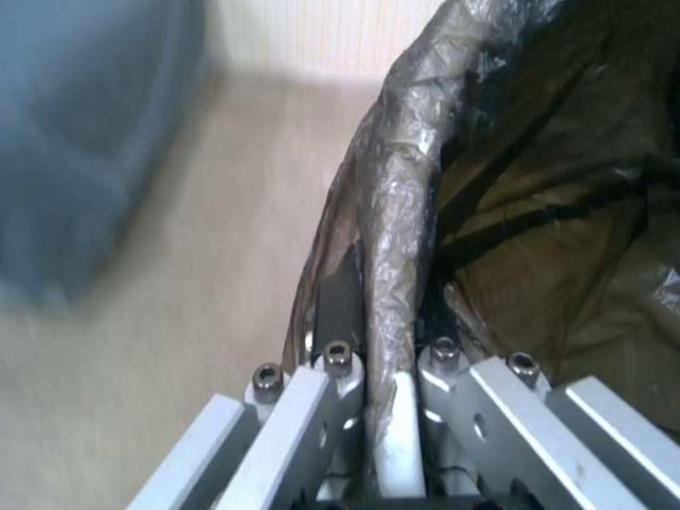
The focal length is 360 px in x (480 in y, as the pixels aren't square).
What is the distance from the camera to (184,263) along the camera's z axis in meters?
0.695

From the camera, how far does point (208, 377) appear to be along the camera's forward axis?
56.8 centimetres

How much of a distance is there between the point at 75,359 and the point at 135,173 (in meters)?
0.247

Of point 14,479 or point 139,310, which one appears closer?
point 14,479

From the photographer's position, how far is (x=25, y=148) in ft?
1.417

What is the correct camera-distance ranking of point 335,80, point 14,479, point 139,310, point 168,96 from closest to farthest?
point 14,479 → point 139,310 → point 168,96 → point 335,80

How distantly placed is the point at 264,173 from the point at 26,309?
1.604 feet

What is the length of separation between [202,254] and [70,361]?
247mm

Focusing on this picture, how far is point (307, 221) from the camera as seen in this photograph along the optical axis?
787 mm

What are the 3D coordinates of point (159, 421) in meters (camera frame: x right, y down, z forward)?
(-0.263, 0.181, 0.525)

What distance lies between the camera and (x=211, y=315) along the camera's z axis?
0.632 metres

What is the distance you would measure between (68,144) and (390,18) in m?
0.908

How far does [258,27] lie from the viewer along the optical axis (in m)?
1.109

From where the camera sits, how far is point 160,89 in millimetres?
732

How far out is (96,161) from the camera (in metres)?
0.528

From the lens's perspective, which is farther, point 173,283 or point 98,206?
point 173,283

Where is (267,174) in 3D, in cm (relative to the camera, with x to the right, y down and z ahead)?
(-17.4, -14.4, 86.8)
